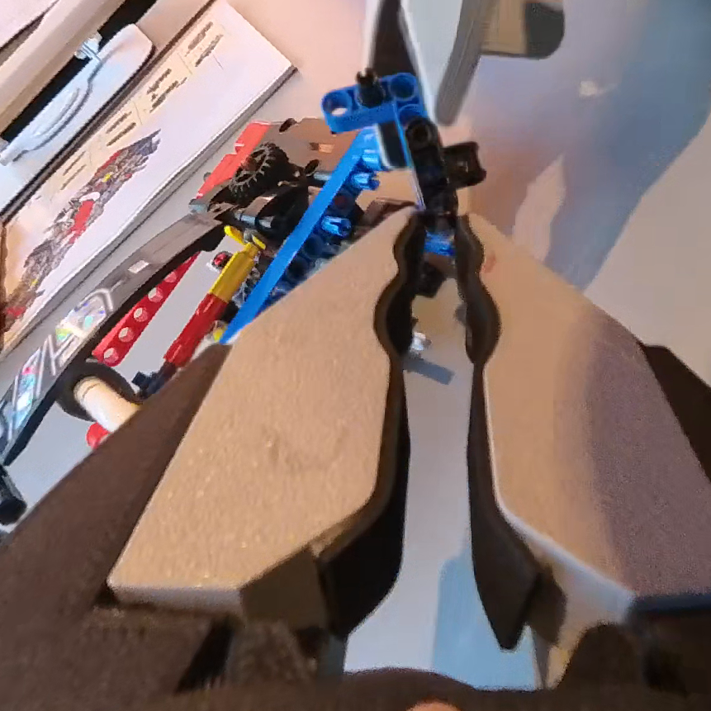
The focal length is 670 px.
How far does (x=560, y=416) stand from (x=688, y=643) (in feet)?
0.10

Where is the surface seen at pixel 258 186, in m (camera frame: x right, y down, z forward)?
(-0.029, -0.056, 0.214)

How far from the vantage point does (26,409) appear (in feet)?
0.62

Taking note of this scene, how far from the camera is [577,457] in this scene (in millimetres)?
77

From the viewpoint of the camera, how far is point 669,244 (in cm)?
16.3

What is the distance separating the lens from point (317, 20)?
0.39 meters

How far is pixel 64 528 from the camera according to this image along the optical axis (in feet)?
0.25

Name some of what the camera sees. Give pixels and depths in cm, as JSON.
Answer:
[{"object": "small sub-assembly", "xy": [404, 151], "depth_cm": 15.1}]

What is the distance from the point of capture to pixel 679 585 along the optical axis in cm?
6.4

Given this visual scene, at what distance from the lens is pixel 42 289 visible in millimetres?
433

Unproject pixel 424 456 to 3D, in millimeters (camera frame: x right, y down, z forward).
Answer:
(21, 26, 186)

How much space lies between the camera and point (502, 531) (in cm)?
7.2
